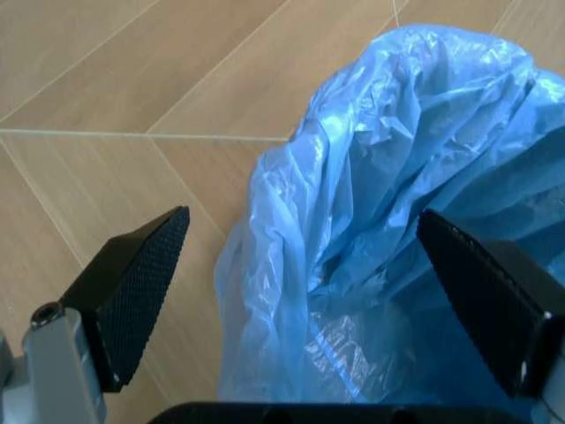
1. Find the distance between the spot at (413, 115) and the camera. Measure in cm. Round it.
Roughly 15 cm from the viewpoint.
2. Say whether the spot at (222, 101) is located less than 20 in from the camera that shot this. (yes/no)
Yes.
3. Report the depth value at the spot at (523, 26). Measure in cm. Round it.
It's roughly 52 cm from the lens.
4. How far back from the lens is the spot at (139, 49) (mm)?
Its depth is about 434 mm.
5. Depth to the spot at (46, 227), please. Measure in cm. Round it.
The depth is 35 cm.
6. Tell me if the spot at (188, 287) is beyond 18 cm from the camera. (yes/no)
Yes.
